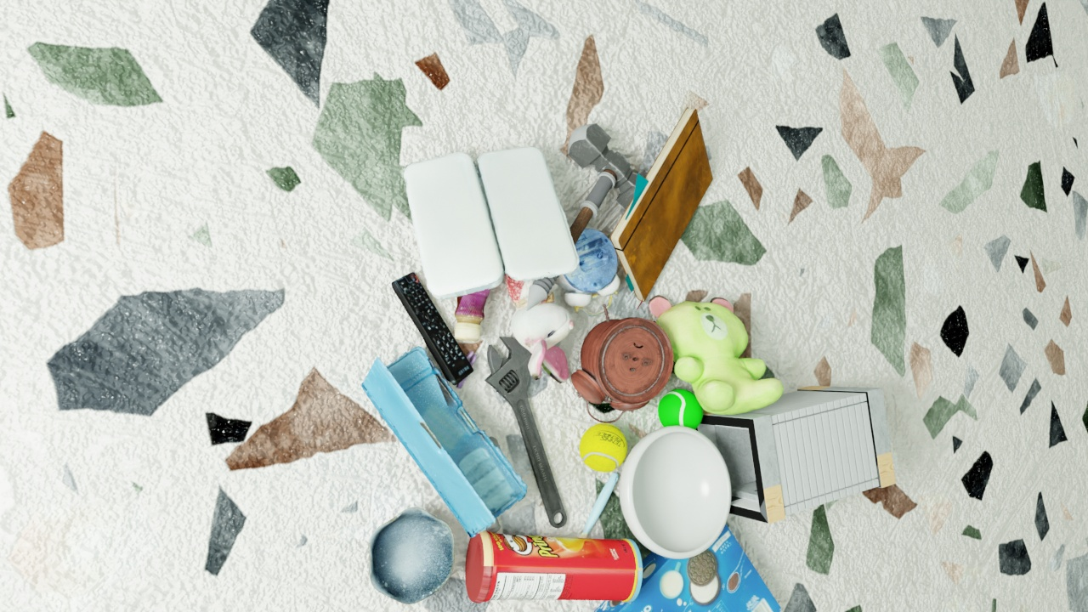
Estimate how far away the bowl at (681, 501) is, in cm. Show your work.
Edge pixels: (674, 426), (674, 559)
True size ~ 18.4 cm
Size in the image = 559 - 426 = 133 px
Focal length ~ 780 px
Depth = focal length * true size / size in the image = 780 * 18.4 / 133 = 107.9 cm
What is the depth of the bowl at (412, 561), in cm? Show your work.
Edge pixels: (411, 508), (411, 603)
True size ~ 11.5 cm
Size in the image = 603 - 508 = 95 px
Depth = focal length * true size / size in the image = 780 * 11.5 / 95 = 94.4 cm
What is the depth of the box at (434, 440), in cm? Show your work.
Edge pixels: (375, 360), (494, 522)
True size ~ 23.6 cm
Size in the image = sqrt((494 - 375)**2 + (522 - 360)**2) = 201 px
Depth = focal length * true size / size in the image = 780 * 23.6 / 201 = 91.6 cm
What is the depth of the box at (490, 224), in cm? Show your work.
Edge pixels: (414, 234), (560, 204)
True size ~ 18.4 cm
Size in the image = sqrt((560 - 414)**2 + (234 - 204)**2) = 149 px
Depth = focal length * true size / size in the image = 780 * 18.4 / 149 = 96.3 cm
